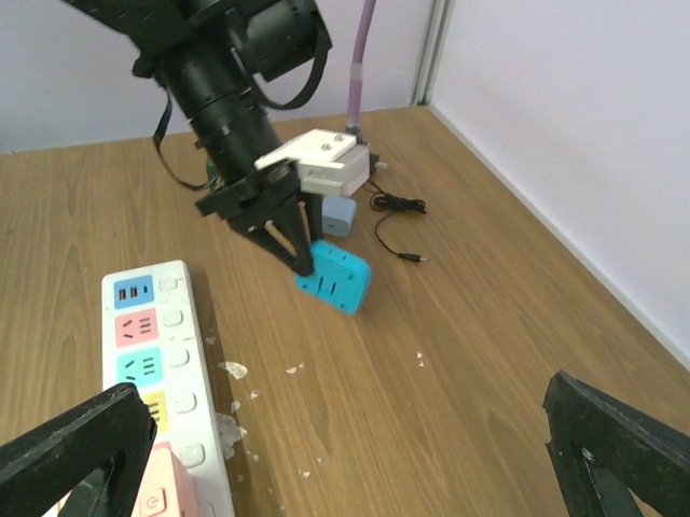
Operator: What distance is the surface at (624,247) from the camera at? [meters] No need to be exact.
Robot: Looks like 0.49 meters.
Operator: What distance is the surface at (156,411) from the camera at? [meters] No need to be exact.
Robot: Looks like 0.32 meters.
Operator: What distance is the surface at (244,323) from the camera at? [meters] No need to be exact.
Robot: Looks like 0.42 meters.
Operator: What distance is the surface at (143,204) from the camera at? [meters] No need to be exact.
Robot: Looks like 0.52 meters.
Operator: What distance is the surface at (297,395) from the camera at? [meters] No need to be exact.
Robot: Looks like 0.37 meters.
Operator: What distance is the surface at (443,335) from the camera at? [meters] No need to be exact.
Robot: Looks like 0.43 meters.
